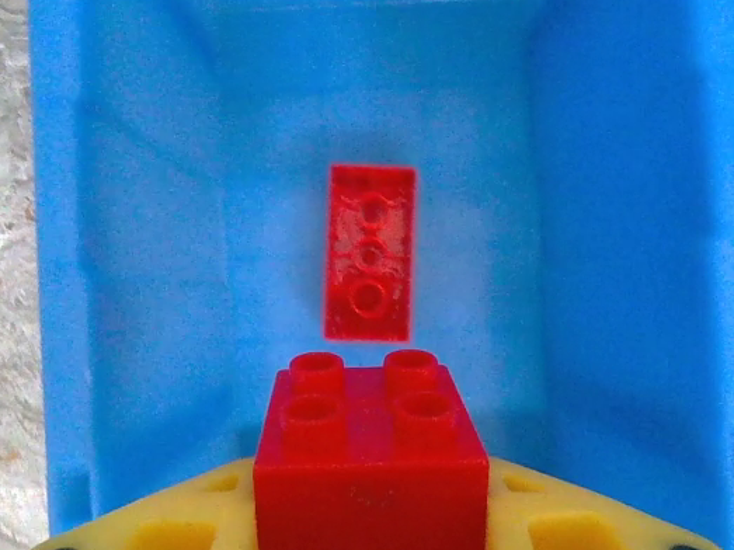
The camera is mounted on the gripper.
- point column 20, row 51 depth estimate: 8.9 inches
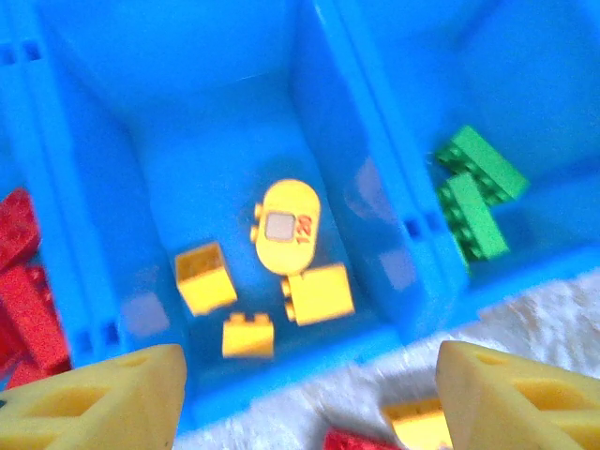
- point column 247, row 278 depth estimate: 10.6 inches
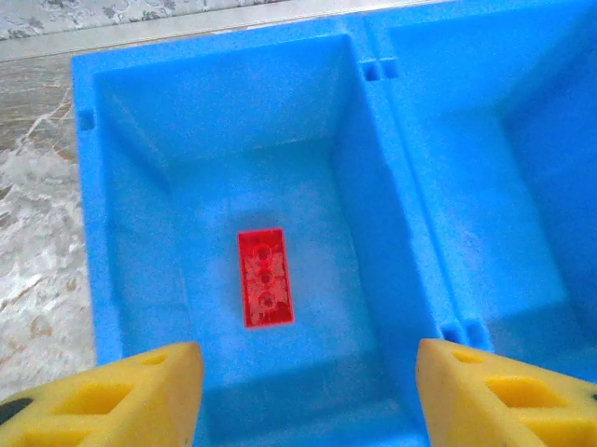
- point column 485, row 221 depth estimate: 11.3 inches
